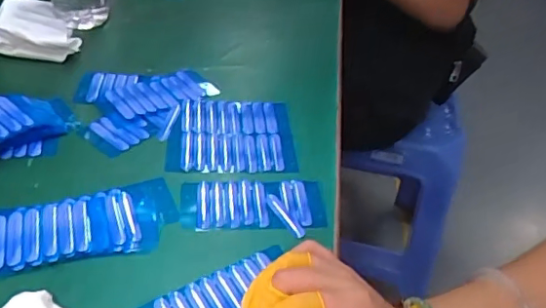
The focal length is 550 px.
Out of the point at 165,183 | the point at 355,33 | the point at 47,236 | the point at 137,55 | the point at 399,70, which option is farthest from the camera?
the point at 399,70

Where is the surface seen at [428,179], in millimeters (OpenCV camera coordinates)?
(310, 52, 1107)

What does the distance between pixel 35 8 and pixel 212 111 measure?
0.818 feet

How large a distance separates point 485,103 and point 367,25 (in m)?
0.382

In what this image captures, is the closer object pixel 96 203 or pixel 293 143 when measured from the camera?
pixel 96 203

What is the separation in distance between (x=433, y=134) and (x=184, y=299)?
811mm

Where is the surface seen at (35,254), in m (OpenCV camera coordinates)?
(-0.172, 0.073, 0.401)

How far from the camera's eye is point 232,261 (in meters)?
0.423

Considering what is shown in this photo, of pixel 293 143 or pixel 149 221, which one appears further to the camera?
pixel 293 143

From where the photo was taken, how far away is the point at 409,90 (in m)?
1.012

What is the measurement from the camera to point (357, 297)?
1.142 feet

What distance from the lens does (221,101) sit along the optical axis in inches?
22.79

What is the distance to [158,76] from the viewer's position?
0.595m

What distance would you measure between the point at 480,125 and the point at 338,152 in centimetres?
72.0

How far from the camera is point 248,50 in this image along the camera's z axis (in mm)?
691

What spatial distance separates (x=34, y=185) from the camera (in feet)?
1.549

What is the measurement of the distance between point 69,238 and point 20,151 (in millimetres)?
125

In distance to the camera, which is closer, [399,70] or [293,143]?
[293,143]

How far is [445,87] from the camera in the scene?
41.91 inches

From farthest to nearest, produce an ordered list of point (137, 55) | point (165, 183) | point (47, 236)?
point (137, 55) > point (165, 183) > point (47, 236)

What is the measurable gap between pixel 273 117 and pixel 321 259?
0.220m

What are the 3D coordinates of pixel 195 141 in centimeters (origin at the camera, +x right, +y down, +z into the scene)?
(-7.3, -1.2, 52.6)

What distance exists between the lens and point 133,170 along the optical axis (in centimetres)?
49.3
